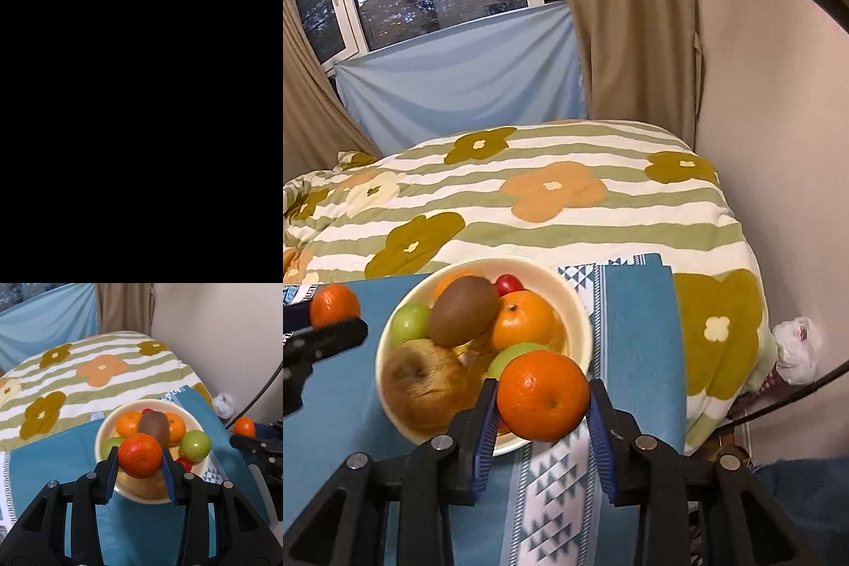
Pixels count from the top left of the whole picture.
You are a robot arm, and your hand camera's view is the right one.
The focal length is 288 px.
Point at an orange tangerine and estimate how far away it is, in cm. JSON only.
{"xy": [543, 394], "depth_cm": 10.3}
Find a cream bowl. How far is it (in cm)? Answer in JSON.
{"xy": [582, 323], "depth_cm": 23.2}
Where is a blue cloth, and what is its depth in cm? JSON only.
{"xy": [639, 333], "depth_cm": 25.2}
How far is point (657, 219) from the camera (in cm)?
58.6
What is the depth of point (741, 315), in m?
0.417
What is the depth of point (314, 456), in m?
0.221
